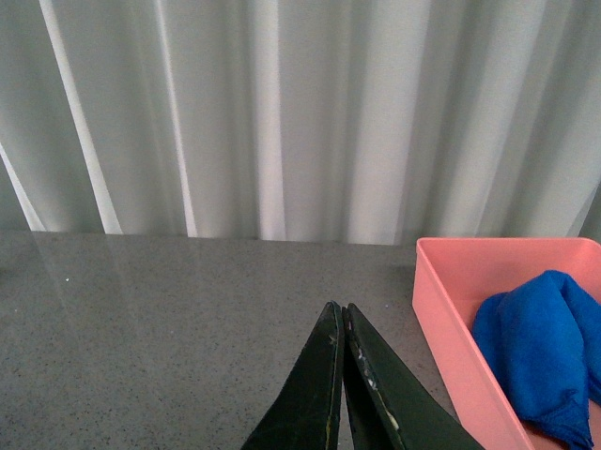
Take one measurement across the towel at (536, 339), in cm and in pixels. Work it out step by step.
Physical size ≈ 16.2 cm
Opposite edges: (536, 277), (536, 427)
Size in pixels = 427 - 277 = 150 px
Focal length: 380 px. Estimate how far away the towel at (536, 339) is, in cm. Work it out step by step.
Depth = focal length × physical size / size in pixels = 380 × 16.2 / 150 = 41.0 cm
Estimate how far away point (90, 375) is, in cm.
43.1
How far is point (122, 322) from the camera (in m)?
0.51
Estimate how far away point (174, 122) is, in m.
0.59
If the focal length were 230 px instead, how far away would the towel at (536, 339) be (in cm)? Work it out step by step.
Depth = focal length × physical size / size in pixels = 230 × 16.2 / 150 = 24.8 cm
